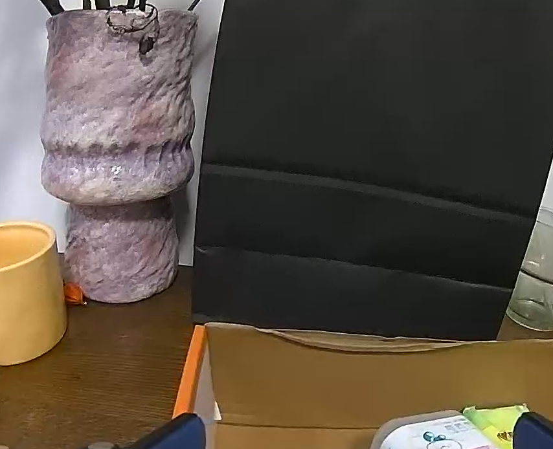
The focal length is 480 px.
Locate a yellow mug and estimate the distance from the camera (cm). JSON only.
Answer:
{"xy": [0, 295], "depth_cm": 28.9}

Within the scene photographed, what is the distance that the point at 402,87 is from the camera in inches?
12.55

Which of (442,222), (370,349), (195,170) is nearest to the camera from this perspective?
(370,349)

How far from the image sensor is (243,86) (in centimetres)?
32.9

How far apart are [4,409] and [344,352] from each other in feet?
0.741

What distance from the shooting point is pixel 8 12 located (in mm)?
432

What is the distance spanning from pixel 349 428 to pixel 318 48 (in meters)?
0.251

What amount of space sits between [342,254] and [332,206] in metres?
0.038

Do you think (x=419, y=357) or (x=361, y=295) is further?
(x=361, y=295)

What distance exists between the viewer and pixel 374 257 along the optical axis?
0.356 metres

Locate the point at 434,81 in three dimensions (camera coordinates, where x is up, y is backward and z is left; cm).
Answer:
(10.2, -31.3, -10.5)

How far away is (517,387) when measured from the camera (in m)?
0.270

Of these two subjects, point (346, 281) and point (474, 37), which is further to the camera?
point (346, 281)

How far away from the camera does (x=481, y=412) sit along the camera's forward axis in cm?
26.5

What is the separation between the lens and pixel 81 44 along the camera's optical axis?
313mm

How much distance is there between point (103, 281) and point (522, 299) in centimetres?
38.2

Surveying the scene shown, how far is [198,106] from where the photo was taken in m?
0.423

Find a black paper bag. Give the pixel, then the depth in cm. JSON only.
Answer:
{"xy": [383, 124], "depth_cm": 32.8}

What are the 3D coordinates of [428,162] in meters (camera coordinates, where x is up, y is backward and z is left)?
(0.046, -0.330, -0.106)
